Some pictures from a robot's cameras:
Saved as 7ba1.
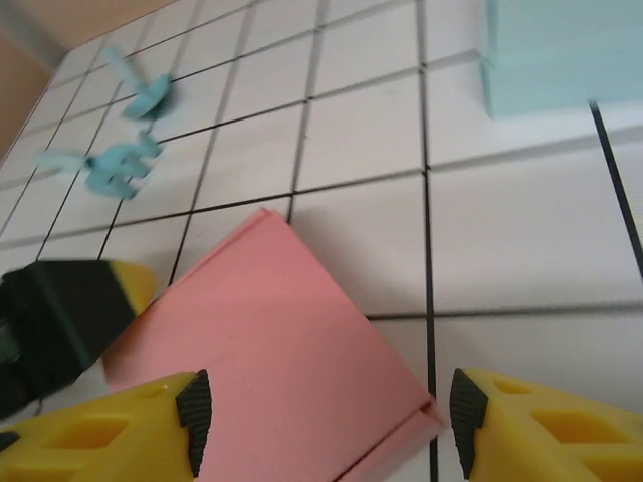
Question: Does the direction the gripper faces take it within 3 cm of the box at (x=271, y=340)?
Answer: no

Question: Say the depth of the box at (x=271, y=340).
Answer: around 20.1 cm

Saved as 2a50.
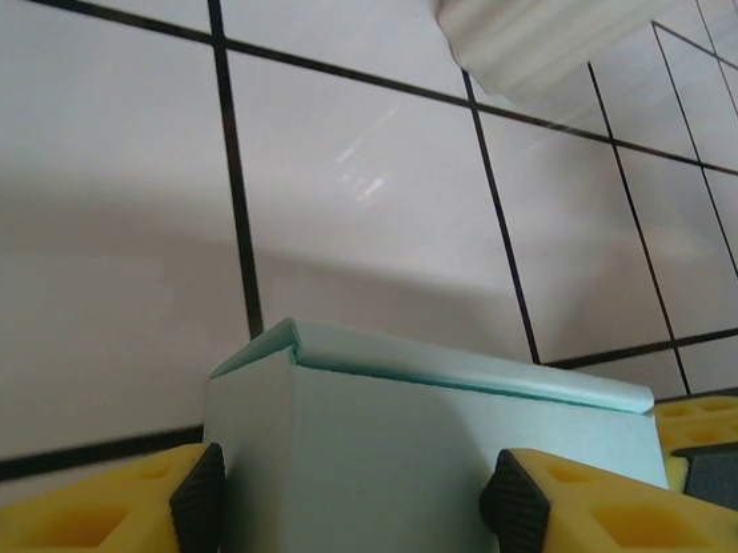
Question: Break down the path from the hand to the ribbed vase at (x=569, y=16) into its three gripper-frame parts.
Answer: right: 6.8 cm, up: 7.4 cm, forward: 12.2 cm

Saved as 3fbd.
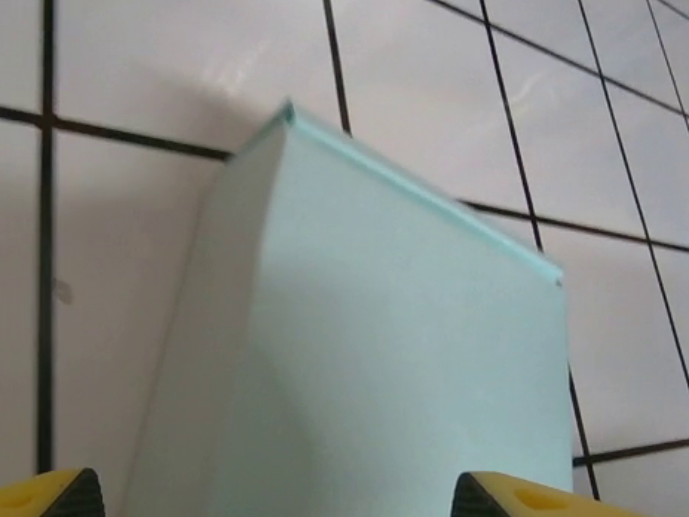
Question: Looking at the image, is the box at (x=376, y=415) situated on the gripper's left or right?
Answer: right

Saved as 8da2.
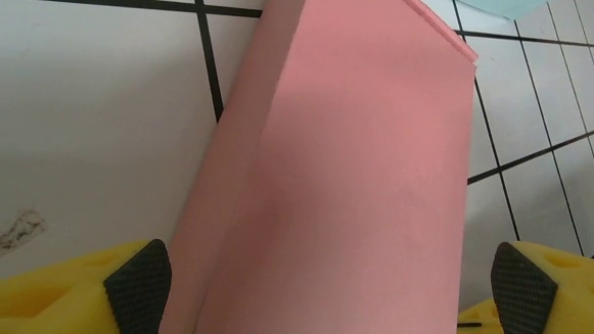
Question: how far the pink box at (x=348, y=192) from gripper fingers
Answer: around 3.8 cm

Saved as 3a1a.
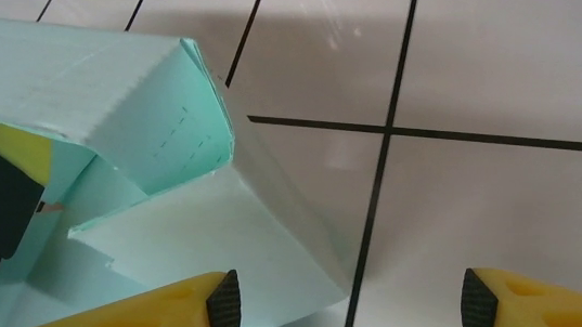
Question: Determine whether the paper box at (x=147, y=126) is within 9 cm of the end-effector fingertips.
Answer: yes

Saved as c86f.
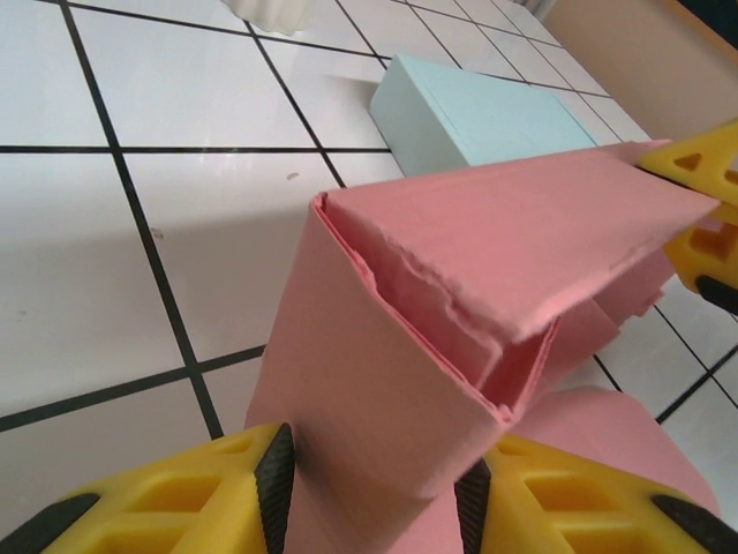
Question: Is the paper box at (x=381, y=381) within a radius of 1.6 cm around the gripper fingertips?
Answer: no

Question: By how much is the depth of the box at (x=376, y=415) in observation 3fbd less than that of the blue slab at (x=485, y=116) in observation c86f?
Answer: 13.5 cm

